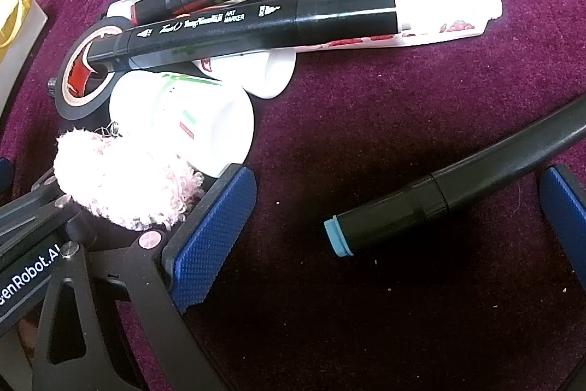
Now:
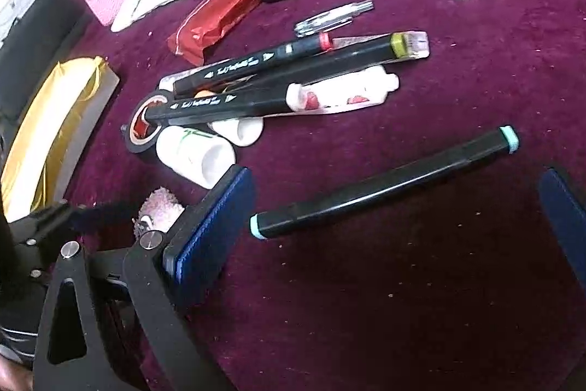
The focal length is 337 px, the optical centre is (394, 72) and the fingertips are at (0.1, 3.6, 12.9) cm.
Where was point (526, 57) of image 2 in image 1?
out of view
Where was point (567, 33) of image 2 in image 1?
out of view
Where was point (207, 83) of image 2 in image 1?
[190, 3]
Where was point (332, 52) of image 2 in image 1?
out of view
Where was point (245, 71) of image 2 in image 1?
out of view
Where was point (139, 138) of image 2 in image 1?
[76, 96]
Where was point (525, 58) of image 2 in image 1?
out of view
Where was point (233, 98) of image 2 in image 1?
[274, 10]
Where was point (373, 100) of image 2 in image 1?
[476, 28]
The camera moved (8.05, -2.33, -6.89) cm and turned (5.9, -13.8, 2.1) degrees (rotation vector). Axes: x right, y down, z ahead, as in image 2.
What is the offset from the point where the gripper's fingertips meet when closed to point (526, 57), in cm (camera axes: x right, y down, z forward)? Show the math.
Match in image 1: out of view, so can't triangulate
Estimated depth: about 20.8 cm
Right of the camera: about 8.6 cm
Down from the camera: about -1.0 cm
From the fingertips = (right, down, depth) - fingertips = (8.6, -1.0, 20.8) - (0.1, 3.6, 12.9) = (8.5, -4.6, 7.9) cm
If I closed now, would that point be between the fingertips? no
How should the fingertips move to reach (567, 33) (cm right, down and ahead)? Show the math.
Match in image 1: out of view, so can't triangulate
Estimated depth: about 21.4 cm
Right of the camera: about 12.2 cm
Down from the camera: about -2.7 cm
From the fingertips = (right, down, depth) - fingertips = (12.2, -2.7, 21.4) - (0.1, 3.6, 12.9) = (12.1, -6.3, 8.5) cm
If I closed now, would that point be between the fingertips? no
